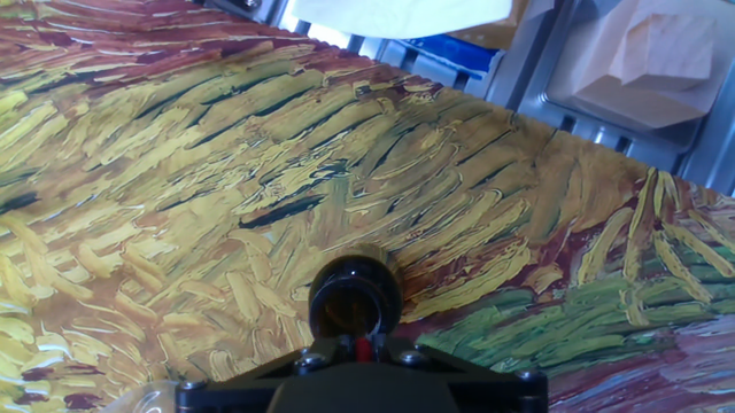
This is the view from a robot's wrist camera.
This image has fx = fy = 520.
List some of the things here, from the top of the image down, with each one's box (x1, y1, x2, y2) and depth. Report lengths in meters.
- wooden block: [547, 0, 735, 130]; 0.320 m
- wooden block: [621, 14, 717, 92]; 0.253 m

